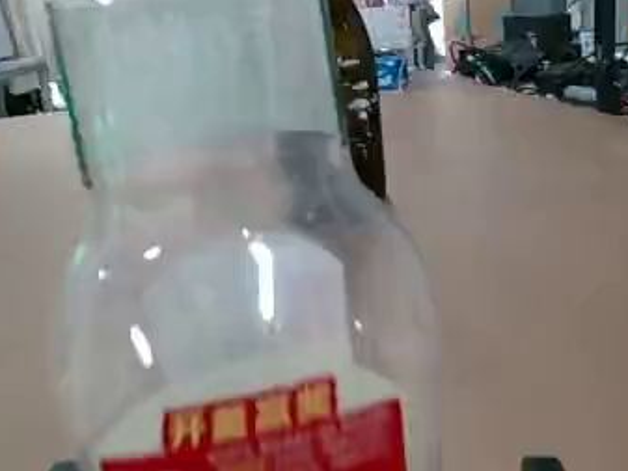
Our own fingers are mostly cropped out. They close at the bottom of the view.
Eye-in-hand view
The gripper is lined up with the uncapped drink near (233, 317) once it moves 0.8 centimeters left and 4.6 centimeters up.
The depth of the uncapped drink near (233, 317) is 10.0 centimeters.
